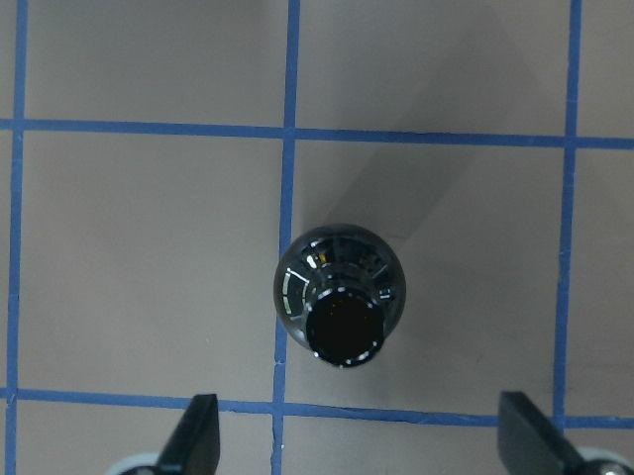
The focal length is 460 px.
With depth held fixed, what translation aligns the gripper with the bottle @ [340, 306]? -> left 0.6 centimetres / up 3.7 centimetres
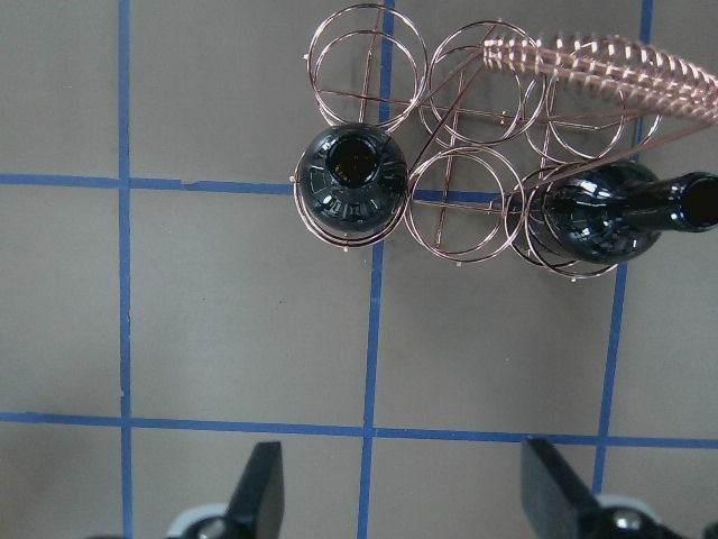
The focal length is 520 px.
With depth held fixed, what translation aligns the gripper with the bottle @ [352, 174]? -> left 1.6 centimetres / up 9.5 centimetres
